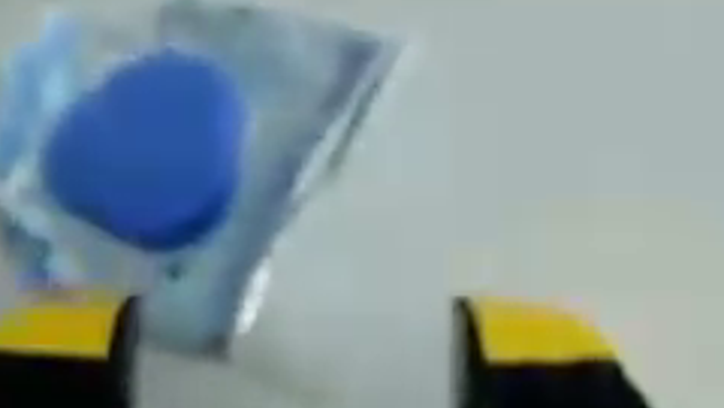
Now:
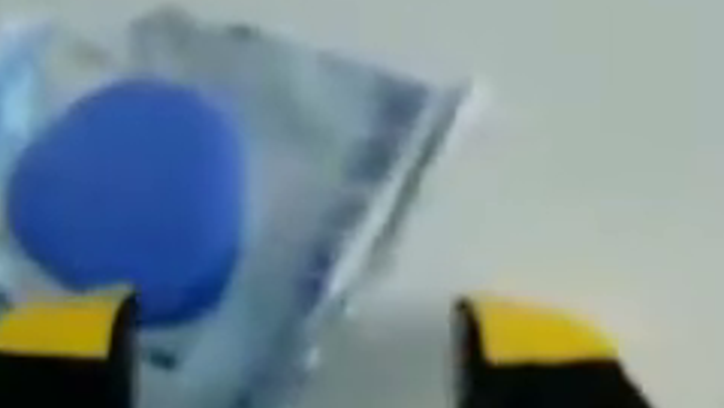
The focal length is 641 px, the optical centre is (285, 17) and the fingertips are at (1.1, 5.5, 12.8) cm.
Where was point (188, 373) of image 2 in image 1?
[188, 282]
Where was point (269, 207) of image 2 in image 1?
[259, 145]
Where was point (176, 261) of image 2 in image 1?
[183, 199]
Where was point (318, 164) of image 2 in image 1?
[297, 108]
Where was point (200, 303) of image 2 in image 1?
[201, 228]
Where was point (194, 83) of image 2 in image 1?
[204, 54]
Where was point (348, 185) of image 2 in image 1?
[316, 120]
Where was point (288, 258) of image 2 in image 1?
[267, 177]
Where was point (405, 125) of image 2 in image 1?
[361, 69]
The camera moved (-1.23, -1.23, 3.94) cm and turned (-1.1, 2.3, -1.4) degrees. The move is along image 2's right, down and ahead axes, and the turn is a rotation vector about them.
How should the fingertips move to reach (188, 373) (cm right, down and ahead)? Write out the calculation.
Same point in image 1: (188, 282)
Lens distortion: too large to triangulate
Estimated depth ≈ 13.7 cm
Right of the camera ≈ -2.4 cm
Down from the camera ≈ 8.6 cm
From the fingertips = (right, down, depth) - fingertips = (-2.4, 8.6, 13.7) - (1.1, 5.5, 12.8) = (-3.5, 3.1, 0.9) cm
Between the fingers? no
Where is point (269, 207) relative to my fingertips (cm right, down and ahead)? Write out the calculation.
Same point in image 1: (259, 145)
Lens distortion: small
With the camera's turn undone = (259, 145) rotated by (1.1, -2.3, 1.4) degrees = (230, 132)
Shift in y = 132 - 207 = -75 px
Pixels from centre = 132 - 17 = 115 px
Depth = (focal length × move down - pixels from centre × move ahead) / shift = (641 × (-1.23) - 115 × 3.94) / (-75) = (-788.43 - 453.1) / (-75) = -1241.53 / (-75) = 16.6 cm
Right of the camera = (x - centre x) × depth / focal length = (269 - 285) × 16.6 / 641 = -0.4 cm
Down from the camera = (y - centre y) × depth / focal length = (207 - 17) × 16.6 / 641 = 4.9 cm
From the fingertips = (right, down, depth) - fingertips = (-0.4, 4.9, 16.6) - (1.1, 5.5, 12.8) = (-1.5, -0.6, 3.8) cm
Between the fingers? no
